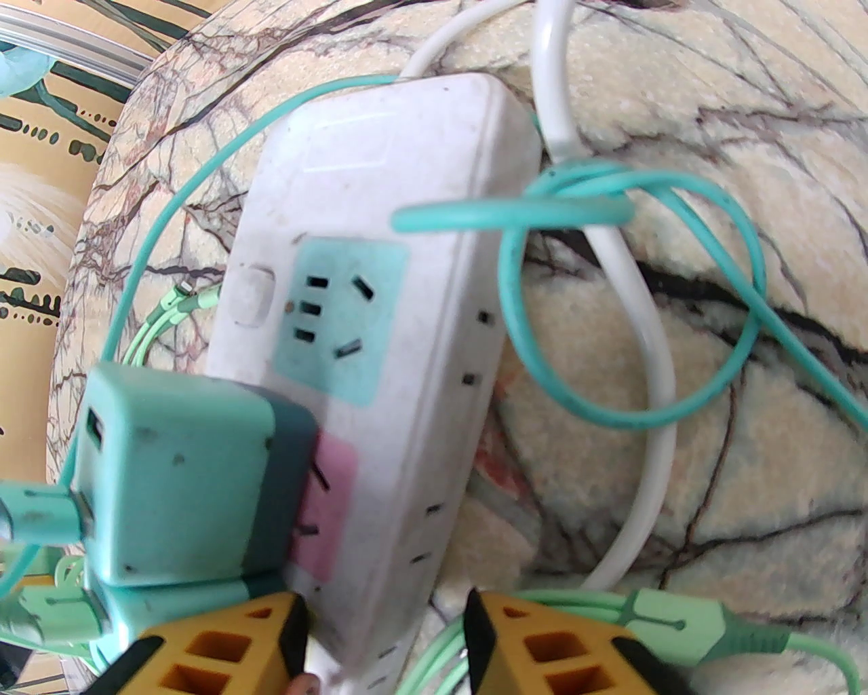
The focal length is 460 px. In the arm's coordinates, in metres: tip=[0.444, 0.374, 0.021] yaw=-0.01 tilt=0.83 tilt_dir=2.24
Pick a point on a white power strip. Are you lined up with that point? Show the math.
White power strip: pixel (378, 326)
Where the gripper would land if lowered vertically: (401, 578)
Offset right in the picture: about 0.000 m
Offset up in the picture: about 0.053 m
Picture right, in the arm's axes = (cos(yaw), sin(yaw)) = (cos(-0.01), sin(-0.01)) = (1.000, -0.010)
Picture up, in the arm's axes = (-sin(yaw), cos(yaw)) = (0.010, 1.000)
Move = offset right * picture right + offset up * picture up = 0.000 * (1.000, -0.010) + 0.053 * (0.010, 1.000) = (0.001, 0.053) m
New position = tip + move = (0.444, 0.374) + (0.001, 0.053) = (0.445, 0.427) m
Distance to move = sqrt(0.001^2 + 0.053^2) = 0.053 m
Lined up (within 0.02 m)? 0.053 >= 0.02, so no
